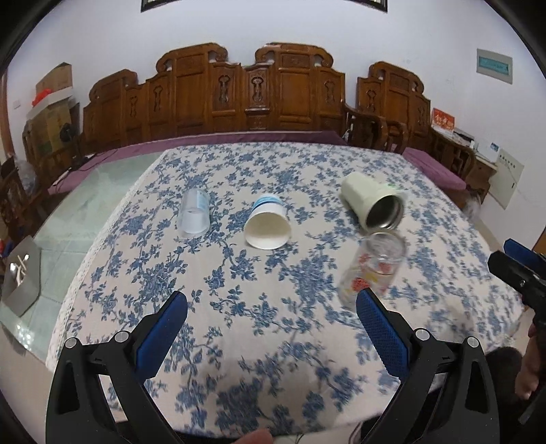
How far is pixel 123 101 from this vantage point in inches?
41.29

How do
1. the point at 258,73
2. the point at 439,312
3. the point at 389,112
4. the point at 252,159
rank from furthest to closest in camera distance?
the point at 389,112
the point at 258,73
the point at 252,159
the point at 439,312

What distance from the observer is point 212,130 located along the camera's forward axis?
1244 mm

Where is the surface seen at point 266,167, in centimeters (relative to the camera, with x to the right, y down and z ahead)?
(-1.9, -18.0, 56.4)

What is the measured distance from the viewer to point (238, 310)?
0.252m

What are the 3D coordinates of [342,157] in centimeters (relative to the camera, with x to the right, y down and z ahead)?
(23.6, -25.2, 65.1)

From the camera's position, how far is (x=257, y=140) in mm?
1100

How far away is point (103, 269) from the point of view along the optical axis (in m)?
0.278

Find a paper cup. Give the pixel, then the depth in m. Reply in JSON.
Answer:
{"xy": [268, 224], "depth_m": 0.314}

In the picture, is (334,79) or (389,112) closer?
(334,79)

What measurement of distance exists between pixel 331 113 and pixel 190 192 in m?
1.246

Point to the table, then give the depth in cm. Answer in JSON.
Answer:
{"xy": [239, 342], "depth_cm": 22.1}

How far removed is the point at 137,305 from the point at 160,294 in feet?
0.137

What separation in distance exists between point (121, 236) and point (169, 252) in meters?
0.136

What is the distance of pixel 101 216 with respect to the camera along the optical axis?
39.8cm

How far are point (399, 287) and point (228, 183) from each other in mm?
427

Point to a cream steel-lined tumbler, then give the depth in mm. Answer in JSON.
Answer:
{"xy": [374, 202], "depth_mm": 315}

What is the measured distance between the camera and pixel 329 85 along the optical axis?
112.1 centimetres

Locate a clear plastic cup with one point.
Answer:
(194,215)

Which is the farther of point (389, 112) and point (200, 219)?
point (389, 112)

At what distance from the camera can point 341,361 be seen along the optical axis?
20.3 centimetres
